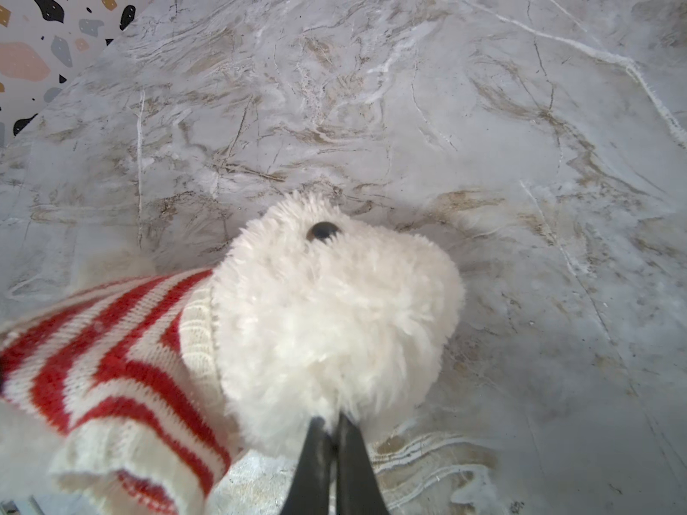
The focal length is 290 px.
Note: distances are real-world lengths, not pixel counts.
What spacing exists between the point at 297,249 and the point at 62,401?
0.327ft

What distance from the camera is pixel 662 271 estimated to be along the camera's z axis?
22.3cm

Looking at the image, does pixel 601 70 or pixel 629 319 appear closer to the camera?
pixel 629 319

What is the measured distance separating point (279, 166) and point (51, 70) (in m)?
0.49

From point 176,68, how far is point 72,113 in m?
0.17

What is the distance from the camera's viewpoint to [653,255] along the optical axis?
0.748ft

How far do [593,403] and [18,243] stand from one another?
0.58 m

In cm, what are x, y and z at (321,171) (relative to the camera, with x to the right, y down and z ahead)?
(-2.4, -8.5, 30.3)

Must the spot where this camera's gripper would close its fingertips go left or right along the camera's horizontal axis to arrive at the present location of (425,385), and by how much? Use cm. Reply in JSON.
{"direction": "right", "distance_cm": 3.0}

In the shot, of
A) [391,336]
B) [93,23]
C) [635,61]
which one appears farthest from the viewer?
[93,23]

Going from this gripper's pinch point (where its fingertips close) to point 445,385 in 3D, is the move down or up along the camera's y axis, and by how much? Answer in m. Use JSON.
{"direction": "down", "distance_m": 0.038}

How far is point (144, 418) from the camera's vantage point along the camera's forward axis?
9.6 centimetres

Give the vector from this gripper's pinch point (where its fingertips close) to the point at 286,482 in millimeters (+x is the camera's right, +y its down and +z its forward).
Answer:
(-37, 102, 113)

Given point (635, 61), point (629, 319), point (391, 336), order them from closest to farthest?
point (391, 336)
point (629, 319)
point (635, 61)

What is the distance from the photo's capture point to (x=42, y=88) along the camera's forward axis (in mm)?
463

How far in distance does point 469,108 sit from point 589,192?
0.431 feet

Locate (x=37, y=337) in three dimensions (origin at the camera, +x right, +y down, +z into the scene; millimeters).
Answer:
(-119, 29, 109)

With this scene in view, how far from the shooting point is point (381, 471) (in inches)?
7.99

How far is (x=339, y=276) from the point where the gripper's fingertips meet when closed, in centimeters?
4.4

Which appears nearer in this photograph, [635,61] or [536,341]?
[536,341]

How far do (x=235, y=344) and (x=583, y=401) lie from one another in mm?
231

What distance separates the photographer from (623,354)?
208 millimetres

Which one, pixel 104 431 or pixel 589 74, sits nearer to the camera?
pixel 104 431

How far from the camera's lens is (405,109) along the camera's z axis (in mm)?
316

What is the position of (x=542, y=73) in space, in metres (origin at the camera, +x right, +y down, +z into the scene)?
(0.206, -0.180, 0.307)

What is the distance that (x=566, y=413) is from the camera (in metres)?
0.20

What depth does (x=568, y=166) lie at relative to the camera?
265 millimetres
